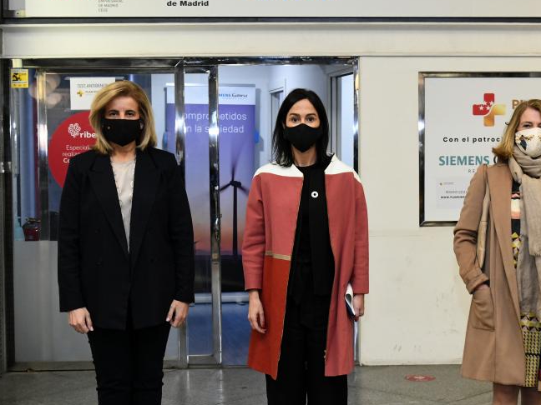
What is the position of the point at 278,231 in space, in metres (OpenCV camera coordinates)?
(0.03, 0.12, 4.12)

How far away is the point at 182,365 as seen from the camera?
731 cm

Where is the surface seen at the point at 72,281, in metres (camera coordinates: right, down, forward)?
(-0.82, 0.33, 4.08)

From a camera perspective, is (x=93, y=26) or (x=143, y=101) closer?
(x=143, y=101)

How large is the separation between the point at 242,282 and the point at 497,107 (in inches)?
95.0

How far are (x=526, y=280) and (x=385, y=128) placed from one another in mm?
3417

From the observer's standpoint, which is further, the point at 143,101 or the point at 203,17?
the point at 203,17

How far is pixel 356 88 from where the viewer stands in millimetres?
7181

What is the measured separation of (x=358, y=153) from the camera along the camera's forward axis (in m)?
7.18

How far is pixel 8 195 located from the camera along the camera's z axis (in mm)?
7306

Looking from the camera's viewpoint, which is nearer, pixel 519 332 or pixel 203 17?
pixel 519 332

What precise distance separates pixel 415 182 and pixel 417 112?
53 centimetres

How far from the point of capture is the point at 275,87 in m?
7.33

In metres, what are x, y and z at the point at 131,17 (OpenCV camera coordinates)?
(-1.02, -1.37, 7.20)

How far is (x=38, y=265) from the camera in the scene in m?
7.36

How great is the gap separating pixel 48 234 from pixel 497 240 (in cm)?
431

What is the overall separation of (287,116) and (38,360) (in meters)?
4.02

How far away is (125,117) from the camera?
415 cm

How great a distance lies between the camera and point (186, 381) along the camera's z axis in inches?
270

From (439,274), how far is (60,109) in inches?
122

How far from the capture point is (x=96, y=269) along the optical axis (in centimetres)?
409
